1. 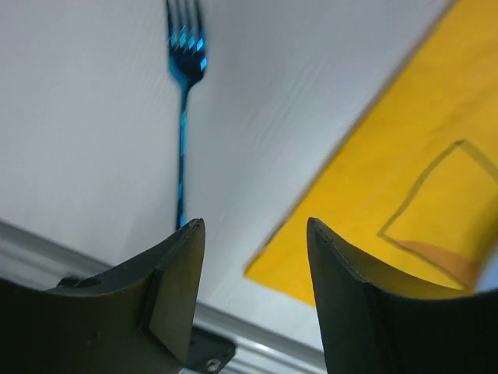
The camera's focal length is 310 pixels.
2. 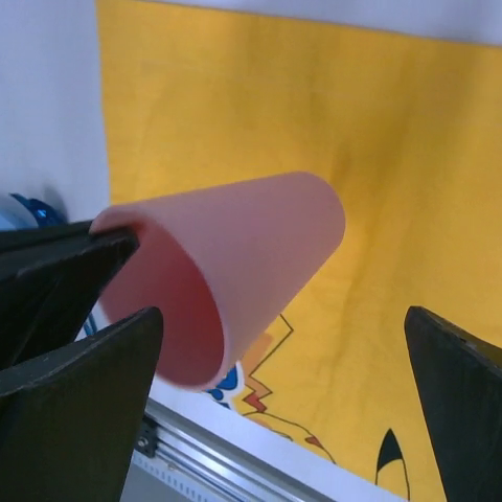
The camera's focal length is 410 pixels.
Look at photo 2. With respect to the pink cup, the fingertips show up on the right side of the frame.
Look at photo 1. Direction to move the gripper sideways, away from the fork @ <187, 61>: right.
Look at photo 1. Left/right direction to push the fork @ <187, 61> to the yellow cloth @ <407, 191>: right.
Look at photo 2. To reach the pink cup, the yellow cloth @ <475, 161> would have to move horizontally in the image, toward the left.
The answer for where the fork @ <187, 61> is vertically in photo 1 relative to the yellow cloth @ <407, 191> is up.
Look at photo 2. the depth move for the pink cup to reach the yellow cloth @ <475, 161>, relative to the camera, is farther
